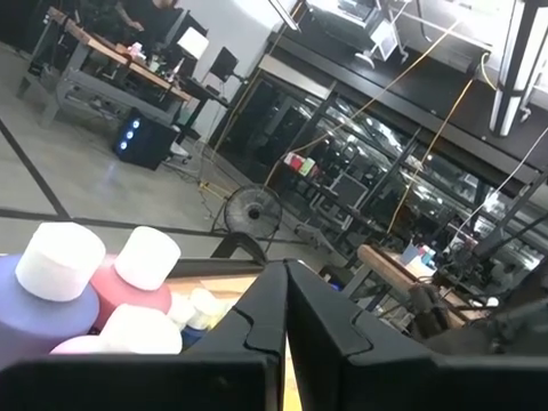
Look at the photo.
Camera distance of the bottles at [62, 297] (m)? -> 0.141 meters
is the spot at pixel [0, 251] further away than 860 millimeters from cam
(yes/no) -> yes
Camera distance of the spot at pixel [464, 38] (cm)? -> 381.9 centimeters
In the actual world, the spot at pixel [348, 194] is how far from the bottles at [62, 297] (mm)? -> 4503 millimeters
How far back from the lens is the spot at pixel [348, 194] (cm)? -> 453.3 centimeters
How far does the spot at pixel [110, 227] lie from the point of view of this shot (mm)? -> 2368 millimeters
